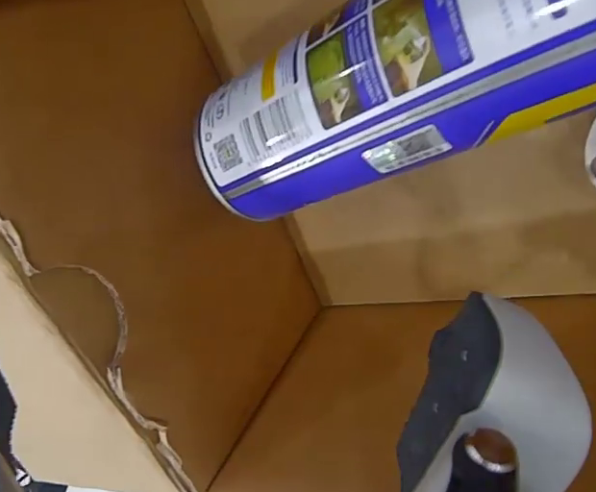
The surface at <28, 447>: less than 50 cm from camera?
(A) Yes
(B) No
A
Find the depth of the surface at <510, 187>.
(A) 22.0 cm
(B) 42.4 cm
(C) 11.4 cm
A
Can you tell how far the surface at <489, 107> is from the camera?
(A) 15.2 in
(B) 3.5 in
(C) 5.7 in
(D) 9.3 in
C
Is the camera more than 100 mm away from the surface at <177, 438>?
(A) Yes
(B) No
A
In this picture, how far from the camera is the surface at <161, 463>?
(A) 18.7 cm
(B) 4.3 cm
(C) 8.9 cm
A
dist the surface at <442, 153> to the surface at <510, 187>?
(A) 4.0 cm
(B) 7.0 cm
B
